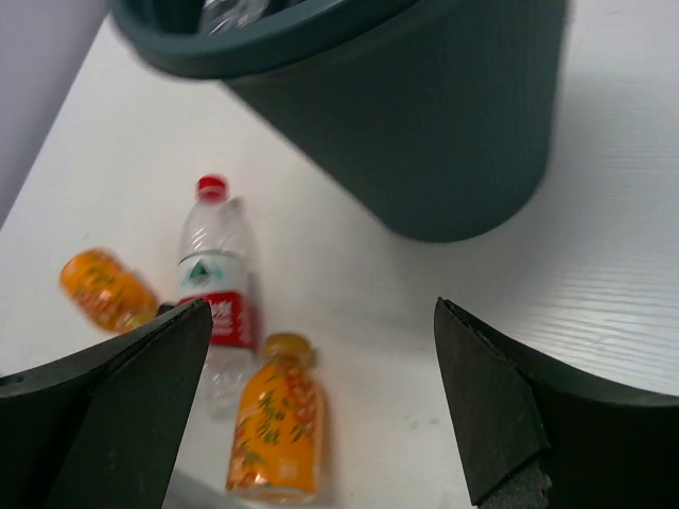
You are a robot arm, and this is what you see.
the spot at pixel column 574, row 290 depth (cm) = 28.3
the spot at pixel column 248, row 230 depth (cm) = 43.2
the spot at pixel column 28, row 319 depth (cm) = 56.9
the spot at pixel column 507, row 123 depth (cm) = 21.5
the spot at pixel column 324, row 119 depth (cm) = 18.5
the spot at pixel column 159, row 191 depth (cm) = 53.0
